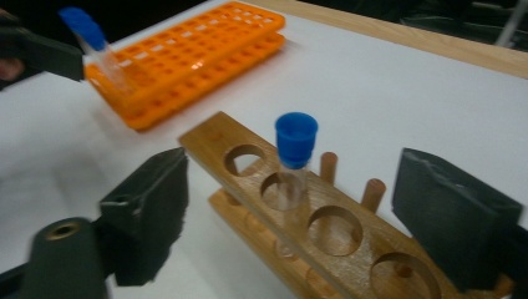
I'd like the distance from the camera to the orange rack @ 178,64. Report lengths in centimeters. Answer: Looks like 31.8cm.
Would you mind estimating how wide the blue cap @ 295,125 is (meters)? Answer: 0.014m or so.
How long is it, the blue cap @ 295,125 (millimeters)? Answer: It measures roughly 22mm.
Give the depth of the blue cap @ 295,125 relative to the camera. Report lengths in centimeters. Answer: The blue cap @ 295,125 sits about 10.5cm away.
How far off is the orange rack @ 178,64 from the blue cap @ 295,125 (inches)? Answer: approx 10.1in
